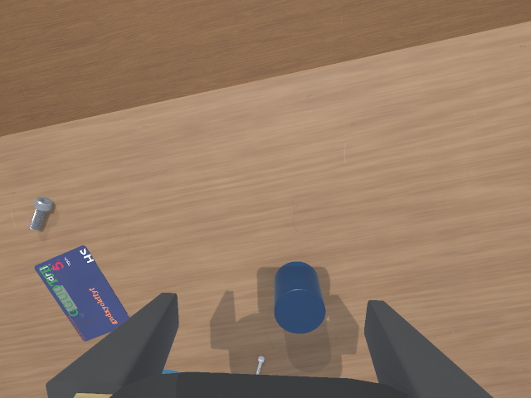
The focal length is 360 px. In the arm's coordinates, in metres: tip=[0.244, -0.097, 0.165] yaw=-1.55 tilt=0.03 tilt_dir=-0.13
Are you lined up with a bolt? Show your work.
Bolt: at (260, 361)
Where the gripper would land: (273, 205)
Error right in the picture ≈ -0.007 m
Error up in the picture ≈ -0.152 m
Picture right, in the arm's axes = (cos(yaw), sin(yaw)) = (cos(-1.55), sin(-1.55)) = (0.021, -1.000)
Picture up, in the arm's axes = (-sin(yaw), cos(yaw)) = (1.000, 0.021)
Move = error right × picture right + error up × picture up = -0.007 × (0.021, -1.000) + (-0.152) × (1.000, 0.021) = (-0.152, 0.004) m
Target = tip + move = (0.244, -0.097) + (-0.152, 0.004) = (0.092, -0.093) m
Distance to move = √((-0.152)² + 0.004²) = 0.152 m
Lined up (within 0.02 m)? 0.152 ≥ 0.02, so no
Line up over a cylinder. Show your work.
Cylinder: at (298, 298)
Where the gripper would land: (273, 205)
Error right in the picture ≈ 0.021 m
Error up in the picture ≈ -0.058 m
Picture right, in the arm's axes = (cos(yaw), sin(yaw)) = (cos(-1.55), sin(-1.55)) = (0.021, -1.000)
Picture up, in the arm's axes = (-sin(yaw), cos(yaw)) = (1.000, 0.021)
Move = error right × picture right + error up × picture up = 0.021 × (0.021, -1.000) + (-0.058) × (1.000, 0.021) = (-0.058, -0.022) m
Target = tip + move = (0.244, -0.097) + (-0.058, -0.022) = (0.186, -0.119) m
Distance to move = √((-0.058)² + (-0.022)²) = 0.062 m
Lined up before moving (within 0.02 m)? 0.062 ≥ 0.02, so no
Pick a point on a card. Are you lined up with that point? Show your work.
Card: at (82, 293)
Where the gripper would land: (273, 205)
Error right in the picture ≈ -0.171 m
Error up in the picture ≈ -0.088 m
Picture right, in the arm's axes = (cos(yaw), sin(yaw)) = (cos(-1.55), sin(-1.55)) = (0.021, -1.000)
Picture up, in the arm's axes = (-sin(yaw), cos(yaw)) = (1.000, 0.021)
Move = error right × picture right + error up × picture up = -0.171 × (0.021, -1.000) + (-0.088) × (1.000, 0.021) = (-0.092, 0.169) m
Target = tip + move = (0.244, -0.097) + (-0.092, 0.169) = (0.152, 0.072) m
Distance to move = √((-0.092)² + 0.169²) = 0.192 m
Lined up (within 0.02 m)? 0.192 ≥ 0.02, so no
